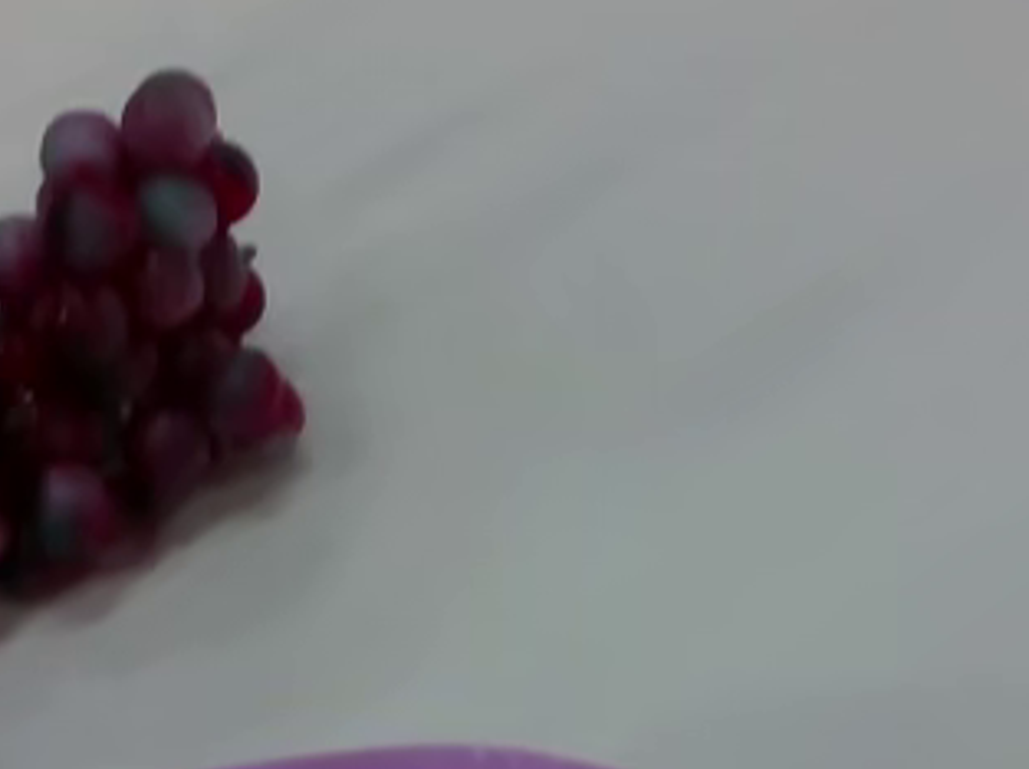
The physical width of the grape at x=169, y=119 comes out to 1.9cm.
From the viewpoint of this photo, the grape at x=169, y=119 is 41.6cm away.
